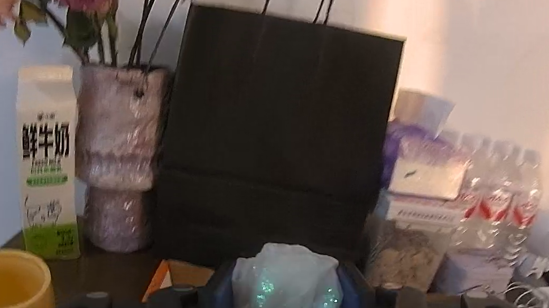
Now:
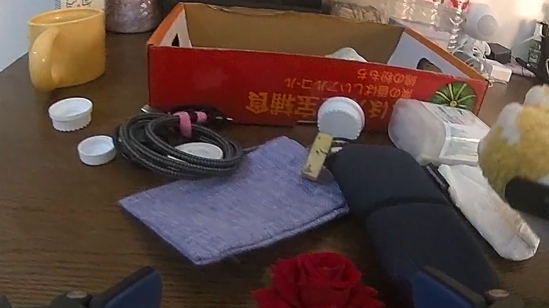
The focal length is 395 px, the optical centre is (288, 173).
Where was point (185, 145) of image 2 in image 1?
out of view
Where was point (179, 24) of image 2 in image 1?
out of view
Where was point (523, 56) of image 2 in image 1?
out of view
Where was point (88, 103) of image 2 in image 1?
out of view
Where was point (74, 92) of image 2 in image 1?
out of view
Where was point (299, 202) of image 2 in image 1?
out of view
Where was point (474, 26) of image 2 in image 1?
[537, 242]
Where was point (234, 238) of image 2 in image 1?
out of view
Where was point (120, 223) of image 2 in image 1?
out of view
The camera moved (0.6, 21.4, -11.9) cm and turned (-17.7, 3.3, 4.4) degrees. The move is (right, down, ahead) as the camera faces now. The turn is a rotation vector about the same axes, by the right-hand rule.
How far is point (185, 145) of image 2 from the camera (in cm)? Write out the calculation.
Match in image 1: out of view, so can't triangulate
Estimated depth ≈ 29.8 cm
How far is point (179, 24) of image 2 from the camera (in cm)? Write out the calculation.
Match in image 1: out of view, so can't triangulate
Estimated depth ≈ 44.7 cm
